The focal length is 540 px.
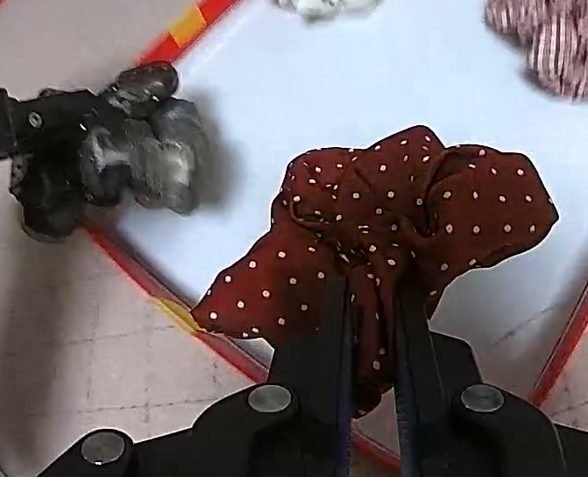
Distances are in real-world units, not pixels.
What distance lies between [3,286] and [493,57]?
301mm

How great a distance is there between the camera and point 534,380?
170 mm

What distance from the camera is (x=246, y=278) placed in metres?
0.131

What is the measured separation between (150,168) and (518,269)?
0.490ft

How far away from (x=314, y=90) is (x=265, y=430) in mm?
219

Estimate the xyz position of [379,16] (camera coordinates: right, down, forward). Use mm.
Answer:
(47, -124, 280)

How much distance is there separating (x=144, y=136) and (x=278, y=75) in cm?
9.7

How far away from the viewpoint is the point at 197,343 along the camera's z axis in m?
0.225

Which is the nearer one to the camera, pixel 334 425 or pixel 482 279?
pixel 334 425

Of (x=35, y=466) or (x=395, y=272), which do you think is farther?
(x=35, y=466)

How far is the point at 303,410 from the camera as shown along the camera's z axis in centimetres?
8.2

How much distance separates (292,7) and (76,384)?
23.9 cm

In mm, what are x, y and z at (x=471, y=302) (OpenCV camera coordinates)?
(65, 25, 193)

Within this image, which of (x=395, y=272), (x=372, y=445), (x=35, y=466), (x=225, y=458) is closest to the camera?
(x=225, y=458)

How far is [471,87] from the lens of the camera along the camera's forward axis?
23.7 centimetres

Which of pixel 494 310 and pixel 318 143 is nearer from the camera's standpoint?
pixel 494 310

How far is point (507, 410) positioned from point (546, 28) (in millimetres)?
188

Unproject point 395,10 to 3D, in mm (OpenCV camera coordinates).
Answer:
(56, -127, 278)

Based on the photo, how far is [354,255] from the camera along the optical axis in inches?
4.86

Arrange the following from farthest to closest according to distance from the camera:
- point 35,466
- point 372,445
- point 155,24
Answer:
1. point 155,24
2. point 35,466
3. point 372,445

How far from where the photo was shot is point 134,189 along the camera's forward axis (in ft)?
0.706

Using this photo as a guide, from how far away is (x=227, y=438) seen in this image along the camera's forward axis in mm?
75

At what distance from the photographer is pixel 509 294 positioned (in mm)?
188
